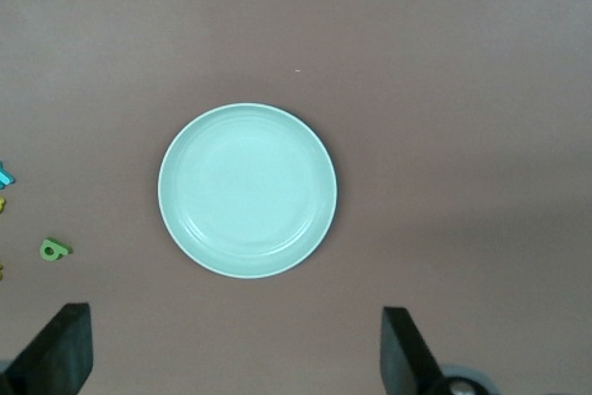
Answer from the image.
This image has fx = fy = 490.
Prompt: Distance the end effector must still advance to draw even with the blue plate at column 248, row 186? Give it in mm.
Response: 402

